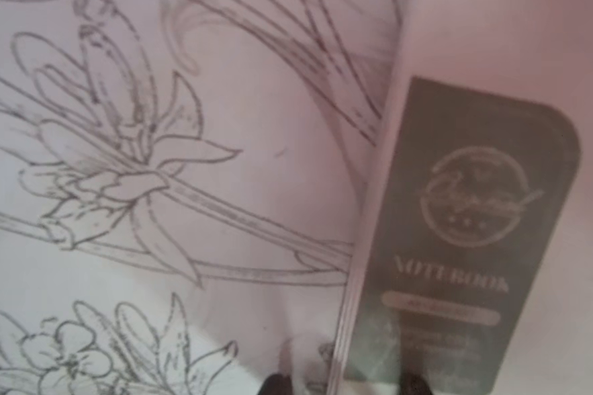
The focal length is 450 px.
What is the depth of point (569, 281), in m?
0.084
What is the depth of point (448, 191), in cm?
7.9
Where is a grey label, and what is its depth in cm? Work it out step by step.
Location: (487, 153)
Endpoints: (376, 224), (539, 265)
Apparent span = √((539 − 376)² + (265 − 224)²) = 168 px
Physical span ≈ 3.1 cm
Distance = focal length × physical span ÷ apparent span = 450 × 3.1 ÷ 168 = 8.3 cm
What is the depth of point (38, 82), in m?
0.076
